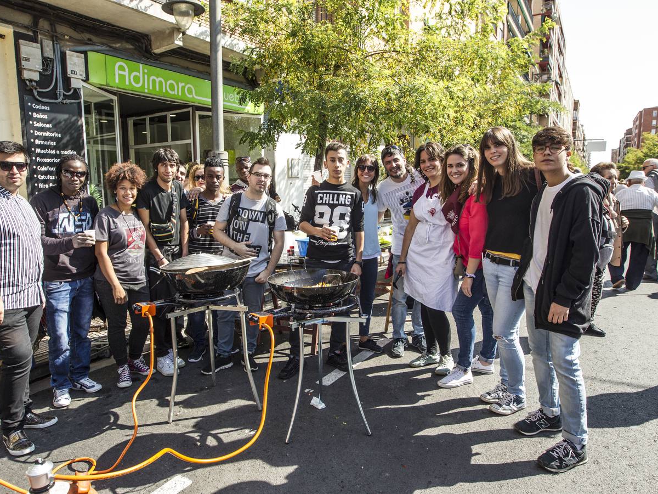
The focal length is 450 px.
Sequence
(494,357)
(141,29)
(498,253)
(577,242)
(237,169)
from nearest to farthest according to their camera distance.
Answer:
(577,242) → (498,253) → (494,357) → (237,169) → (141,29)

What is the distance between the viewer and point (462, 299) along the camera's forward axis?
3844 mm

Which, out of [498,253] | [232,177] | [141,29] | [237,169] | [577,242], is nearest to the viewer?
[577,242]

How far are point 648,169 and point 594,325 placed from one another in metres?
4.92

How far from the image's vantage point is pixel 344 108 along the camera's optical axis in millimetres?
6136

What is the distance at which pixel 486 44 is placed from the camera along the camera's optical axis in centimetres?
832

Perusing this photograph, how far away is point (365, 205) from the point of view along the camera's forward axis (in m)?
4.54

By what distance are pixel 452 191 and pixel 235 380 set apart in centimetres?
251

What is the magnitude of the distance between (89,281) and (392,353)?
9.37 ft

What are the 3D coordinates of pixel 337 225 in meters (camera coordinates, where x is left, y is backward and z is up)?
(-0.08, -4.17, 0.20)

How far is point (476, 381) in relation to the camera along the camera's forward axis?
3939mm

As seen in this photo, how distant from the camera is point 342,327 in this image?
432 cm

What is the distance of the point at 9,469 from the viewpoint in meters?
2.62

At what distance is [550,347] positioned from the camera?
2.87m

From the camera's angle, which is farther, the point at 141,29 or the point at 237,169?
the point at 141,29

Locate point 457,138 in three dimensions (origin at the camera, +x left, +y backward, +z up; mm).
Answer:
(-2216, -7824, 1881)

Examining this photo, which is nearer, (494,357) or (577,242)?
(577,242)

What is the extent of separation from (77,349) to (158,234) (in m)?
1.16

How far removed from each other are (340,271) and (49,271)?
2.23 meters

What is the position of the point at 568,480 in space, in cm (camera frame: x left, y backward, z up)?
(-137, -262, -134)

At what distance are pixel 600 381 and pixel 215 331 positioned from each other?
12.0 feet

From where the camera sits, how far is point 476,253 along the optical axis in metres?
3.54

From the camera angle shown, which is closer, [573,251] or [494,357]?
[573,251]
